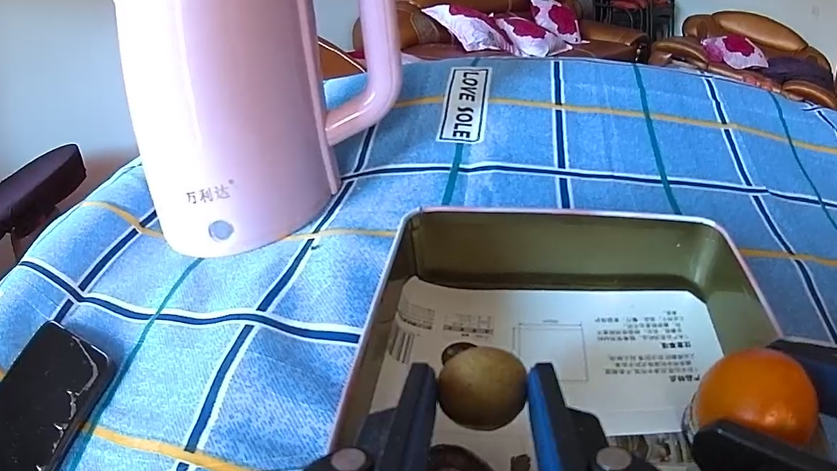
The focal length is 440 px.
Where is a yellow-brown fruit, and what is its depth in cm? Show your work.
Position in the image: (483, 386)
Opposite edges: (476, 430), (487, 347)
Span in the image = sqrt((487 - 476)^2 + (430 - 347)^2) = 84 px
Physical span: about 2.4 cm
Depth = focal length * physical span / span in the image = 440 * 2.4 / 84 = 12.6 cm
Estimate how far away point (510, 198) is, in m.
0.284
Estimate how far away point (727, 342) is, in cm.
17.6
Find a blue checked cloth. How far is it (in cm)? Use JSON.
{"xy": [636, 149], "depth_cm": 32.0}
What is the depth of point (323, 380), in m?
0.170
